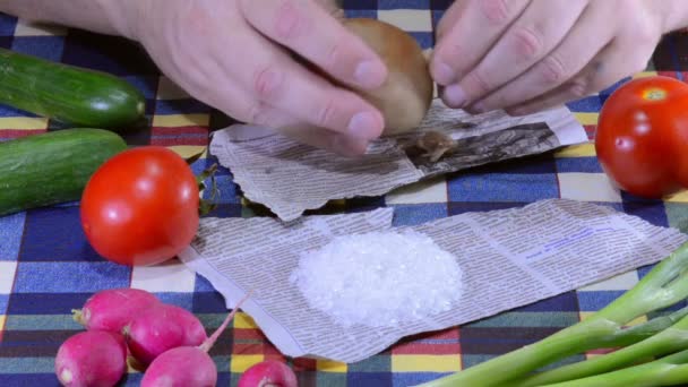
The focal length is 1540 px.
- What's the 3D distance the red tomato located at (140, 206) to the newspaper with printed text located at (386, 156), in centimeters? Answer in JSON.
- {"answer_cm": 16.4}
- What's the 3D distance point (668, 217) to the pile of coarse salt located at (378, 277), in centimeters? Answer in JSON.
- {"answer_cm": 17.6}
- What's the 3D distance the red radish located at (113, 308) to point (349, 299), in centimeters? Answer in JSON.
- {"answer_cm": 12.0}
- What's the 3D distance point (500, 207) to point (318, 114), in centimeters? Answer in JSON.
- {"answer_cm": 12.4}
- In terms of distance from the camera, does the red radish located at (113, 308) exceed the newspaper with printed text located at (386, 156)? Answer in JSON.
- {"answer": false}
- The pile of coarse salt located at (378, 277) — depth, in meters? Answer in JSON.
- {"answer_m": 0.802}
